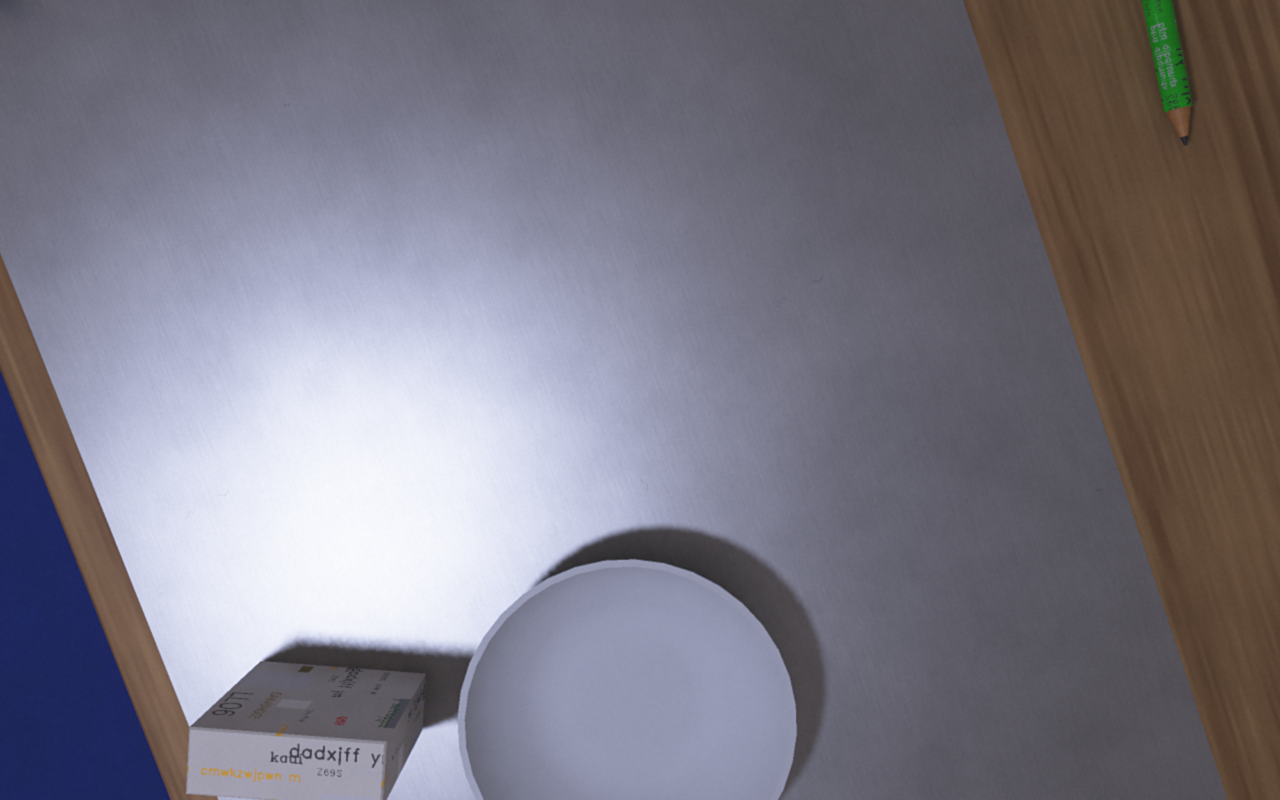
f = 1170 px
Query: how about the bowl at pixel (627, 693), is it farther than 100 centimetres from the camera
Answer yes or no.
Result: No
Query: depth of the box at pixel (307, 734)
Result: Approx. 44.1 centimetres
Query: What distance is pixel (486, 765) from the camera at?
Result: Approx. 49.8 centimetres
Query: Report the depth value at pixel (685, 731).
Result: Approx. 52.1 centimetres
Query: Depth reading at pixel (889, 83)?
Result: Approx. 50.4 centimetres
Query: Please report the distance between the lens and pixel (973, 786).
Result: Approx. 52.8 centimetres
